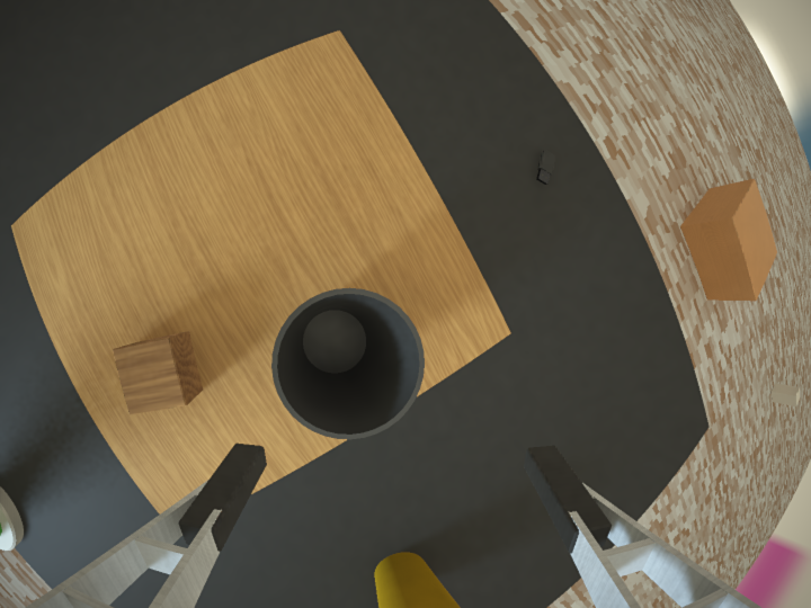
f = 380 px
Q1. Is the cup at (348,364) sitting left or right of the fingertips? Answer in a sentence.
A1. Measured against the claw, the cup at (348,364) lies left.

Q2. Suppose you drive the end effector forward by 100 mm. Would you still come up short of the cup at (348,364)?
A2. yes

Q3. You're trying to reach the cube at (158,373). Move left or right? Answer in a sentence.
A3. Relative to the gripper, the cube at (158,373) is on the left.

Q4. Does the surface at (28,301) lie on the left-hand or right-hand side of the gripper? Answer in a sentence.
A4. The lateral correction needed for the surface at (28,301) is to the left.

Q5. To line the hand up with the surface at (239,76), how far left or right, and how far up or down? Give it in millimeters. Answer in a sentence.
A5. For a straight-on approach to the surface at (239,76), shift the end effector 142 mm left and 216 mm up.

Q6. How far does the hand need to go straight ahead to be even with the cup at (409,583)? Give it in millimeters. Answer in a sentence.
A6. Along the tool axis, the cup at (409,583) sits beyond the tool tip by 135 mm.

